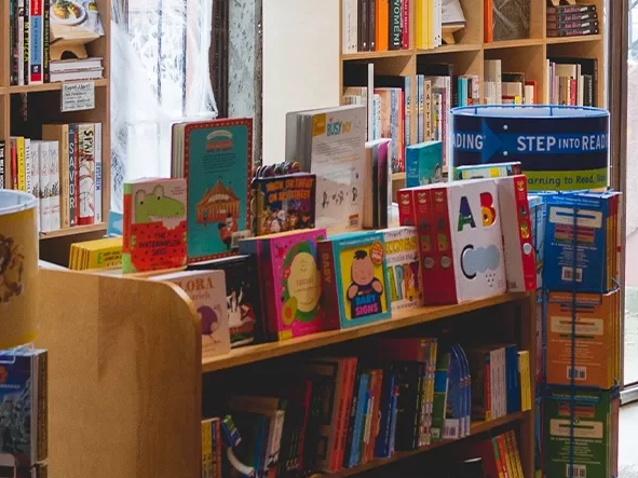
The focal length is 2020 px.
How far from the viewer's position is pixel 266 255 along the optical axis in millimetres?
3951

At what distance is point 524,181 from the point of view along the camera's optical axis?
4.46m

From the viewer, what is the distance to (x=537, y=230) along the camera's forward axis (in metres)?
4.70

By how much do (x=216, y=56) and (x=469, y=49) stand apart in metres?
0.94

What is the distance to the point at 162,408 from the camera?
3723mm

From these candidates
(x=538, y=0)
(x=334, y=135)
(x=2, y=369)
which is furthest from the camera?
(x=538, y=0)

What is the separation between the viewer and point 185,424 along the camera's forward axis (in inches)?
146

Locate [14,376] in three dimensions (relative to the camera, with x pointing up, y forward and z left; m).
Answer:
(-0.24, 3.61, 0.53)

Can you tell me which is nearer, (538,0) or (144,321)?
(144,321)

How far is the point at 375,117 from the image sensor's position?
271 inches

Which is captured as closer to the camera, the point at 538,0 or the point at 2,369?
the point at 2,369

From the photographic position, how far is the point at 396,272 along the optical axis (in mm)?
4249

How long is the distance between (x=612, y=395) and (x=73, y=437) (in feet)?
4.77

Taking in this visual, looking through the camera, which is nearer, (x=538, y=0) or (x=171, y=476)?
(x=171, y=476)

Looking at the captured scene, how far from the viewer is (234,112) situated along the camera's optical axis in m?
7.10

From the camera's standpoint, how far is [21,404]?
11.9 feet

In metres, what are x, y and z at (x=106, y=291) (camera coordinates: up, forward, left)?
(-0.10, 3.78, 0.39)

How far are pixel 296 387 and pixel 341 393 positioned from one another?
0.36 feet

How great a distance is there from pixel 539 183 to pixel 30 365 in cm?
159

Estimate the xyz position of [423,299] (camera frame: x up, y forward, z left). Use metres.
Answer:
(-0.13, 4.34, -0.23)

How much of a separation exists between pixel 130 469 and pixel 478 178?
1.18 metres

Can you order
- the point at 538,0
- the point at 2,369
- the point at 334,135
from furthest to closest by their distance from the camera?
the point at 538,0, the point at 334,135, the point at 2,369

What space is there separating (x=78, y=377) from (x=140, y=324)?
0.61 feet
